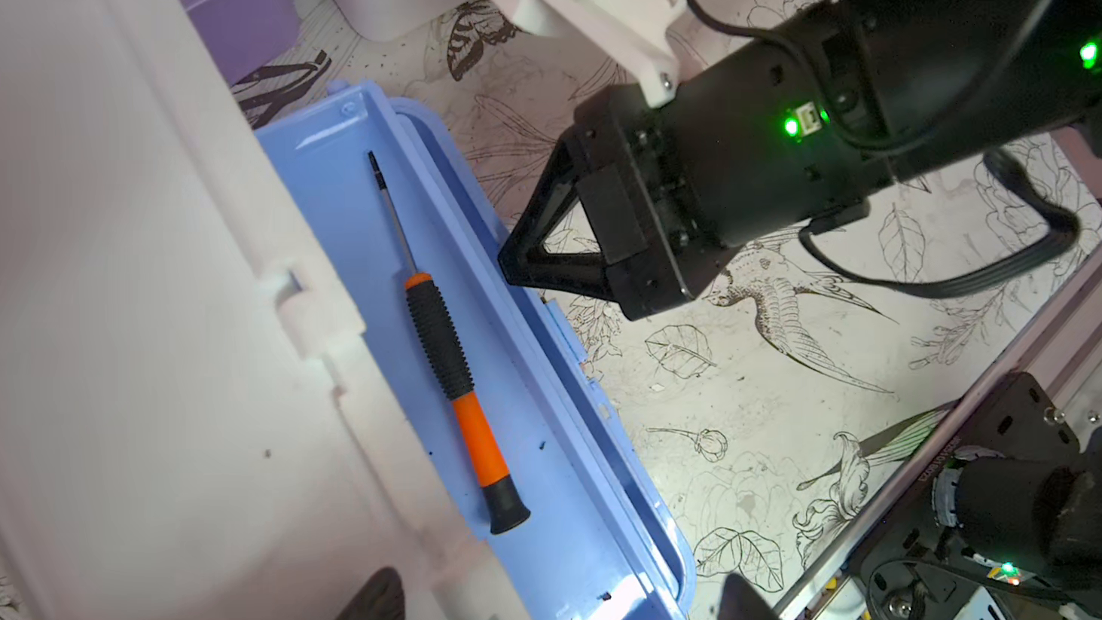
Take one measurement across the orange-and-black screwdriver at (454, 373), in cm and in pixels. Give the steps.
Physical size: about 20.7 cm
Opposite edges: (371, 152), (512, 528)
Apparent size = sqrt((512 - 371)^2 + (528 - 152)^2) = 402 px
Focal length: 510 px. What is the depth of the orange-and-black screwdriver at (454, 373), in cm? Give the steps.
Distance from the camera = focal length * physical size / apparent size = 510 * 20.7 / 402 = 26.3 cm
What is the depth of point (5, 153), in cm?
10.3
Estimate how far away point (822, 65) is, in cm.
14.1
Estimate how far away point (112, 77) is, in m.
0.112
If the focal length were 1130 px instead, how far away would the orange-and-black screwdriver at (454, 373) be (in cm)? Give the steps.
Distance from the camera = focal length * physical size / apparent size = 1130 * 20.7 / 402 = 58.2 cm
